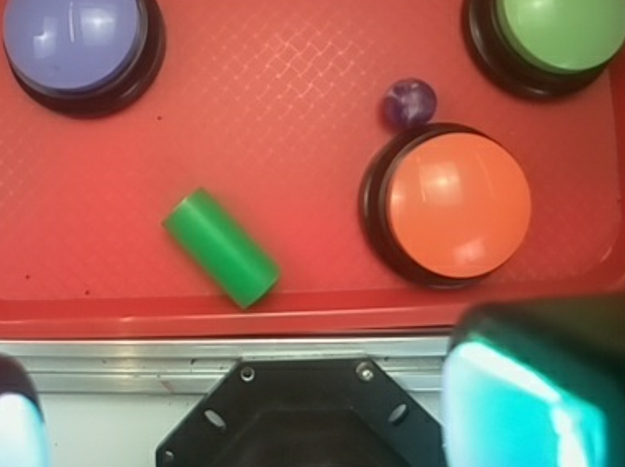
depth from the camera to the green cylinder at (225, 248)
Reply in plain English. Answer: About 27 cm.
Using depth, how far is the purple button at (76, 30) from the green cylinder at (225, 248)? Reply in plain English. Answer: Looks like 13 cm.
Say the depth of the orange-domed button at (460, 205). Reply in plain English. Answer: Roughly 27 cm.
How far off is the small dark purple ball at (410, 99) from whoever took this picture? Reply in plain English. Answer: Approximately 28 cm.
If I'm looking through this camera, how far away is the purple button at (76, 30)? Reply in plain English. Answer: About 25 cm.
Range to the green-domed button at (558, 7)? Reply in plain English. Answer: The camera is 28 cm from the green-domed button at (558, 7).
